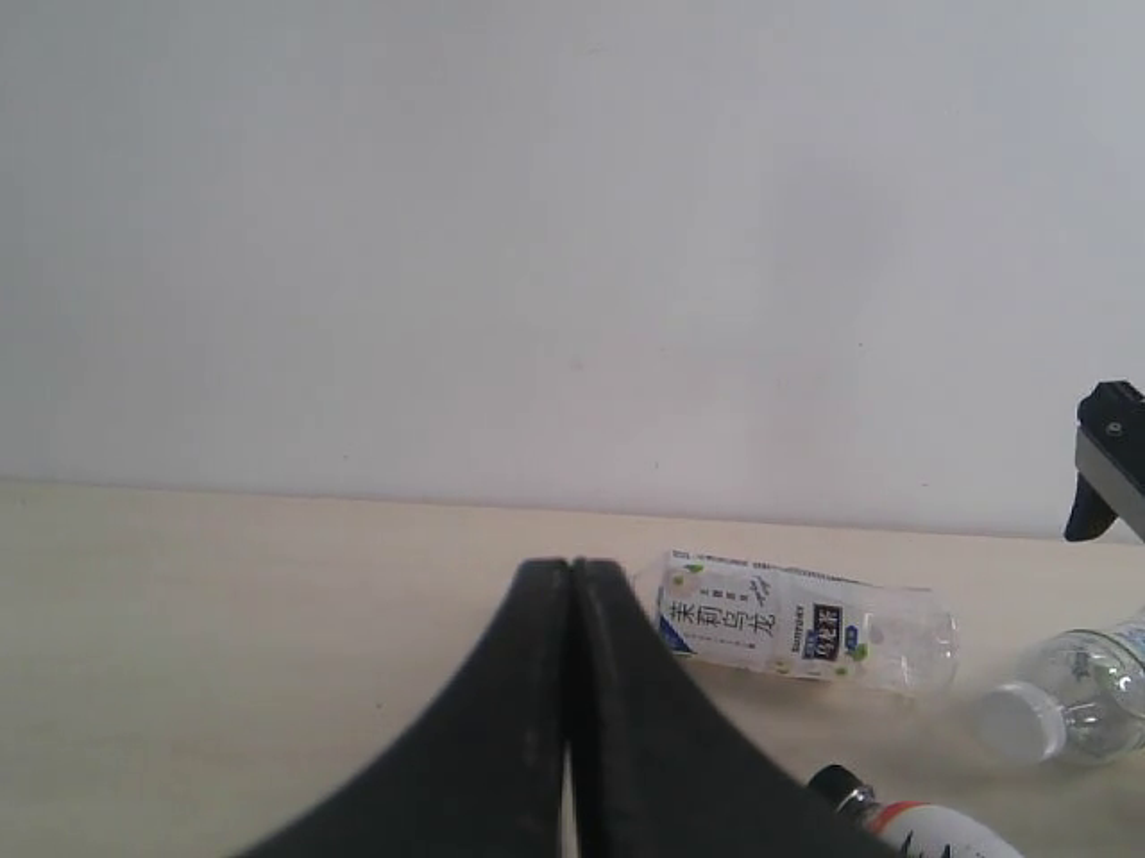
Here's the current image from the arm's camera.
In the real world, how wide is the white-labelled bottle?
1) 0.060 m 2) 0.099 m
1
What size is the white-labelled bottle along its longest edge?
1) 0.178 m 2) 0.076 m 3) 0.272 m 4) 0.116 m
1
